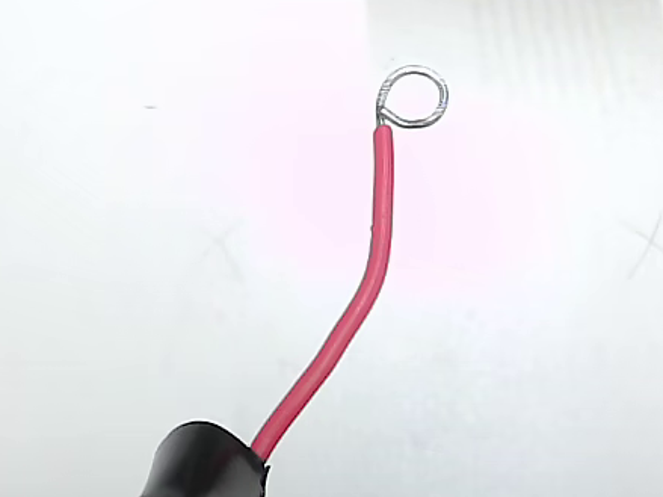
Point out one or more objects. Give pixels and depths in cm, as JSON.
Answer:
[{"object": "worktop", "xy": [43, 248], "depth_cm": 25.1}]

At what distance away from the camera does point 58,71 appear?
0.895 ft

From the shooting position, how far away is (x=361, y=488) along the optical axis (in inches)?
9.02

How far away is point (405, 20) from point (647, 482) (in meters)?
0.141

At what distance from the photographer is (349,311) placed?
0.809 ft

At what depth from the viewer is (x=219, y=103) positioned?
27.0cm

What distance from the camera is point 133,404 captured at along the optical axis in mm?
235

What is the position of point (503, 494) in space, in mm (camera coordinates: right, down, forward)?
(39, 56, 229)

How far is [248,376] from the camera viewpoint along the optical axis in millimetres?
239

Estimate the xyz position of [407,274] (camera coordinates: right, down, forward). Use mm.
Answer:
(18, 6, 251)

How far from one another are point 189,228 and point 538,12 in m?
0.117

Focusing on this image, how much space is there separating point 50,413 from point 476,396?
9.9 cm

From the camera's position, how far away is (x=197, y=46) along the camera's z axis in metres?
0.277

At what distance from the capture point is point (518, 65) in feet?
0.912

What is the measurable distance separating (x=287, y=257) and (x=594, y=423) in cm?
8.4
